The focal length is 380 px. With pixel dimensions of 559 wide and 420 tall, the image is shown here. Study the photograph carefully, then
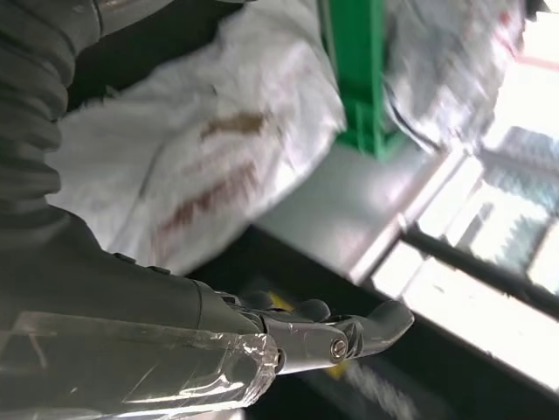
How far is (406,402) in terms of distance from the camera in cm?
26.5

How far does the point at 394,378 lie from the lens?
0.278 meters

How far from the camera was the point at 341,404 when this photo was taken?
0.901 ft

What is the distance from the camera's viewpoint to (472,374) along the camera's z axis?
26.6cm

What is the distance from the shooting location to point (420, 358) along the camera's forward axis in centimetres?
28.3

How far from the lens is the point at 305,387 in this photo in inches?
11.39

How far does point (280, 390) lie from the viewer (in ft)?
0.957

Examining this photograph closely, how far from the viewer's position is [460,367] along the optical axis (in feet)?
0.891
